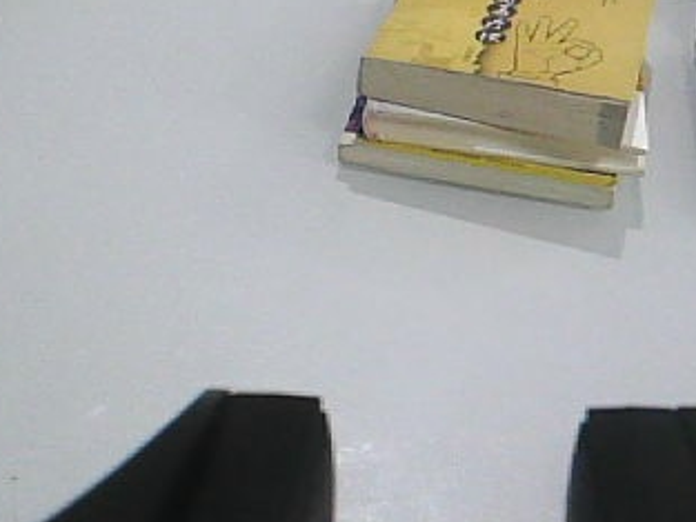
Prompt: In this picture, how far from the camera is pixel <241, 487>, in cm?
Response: ~9.9 cm

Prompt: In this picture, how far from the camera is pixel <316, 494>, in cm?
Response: ~10.2 cm

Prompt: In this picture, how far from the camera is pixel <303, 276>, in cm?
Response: ~53.6 cm

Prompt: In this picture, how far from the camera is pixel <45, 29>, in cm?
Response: ~70.1 cm

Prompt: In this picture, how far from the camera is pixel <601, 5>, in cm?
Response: ~63.1 cm

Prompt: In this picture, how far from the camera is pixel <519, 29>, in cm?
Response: ~60.5 cm

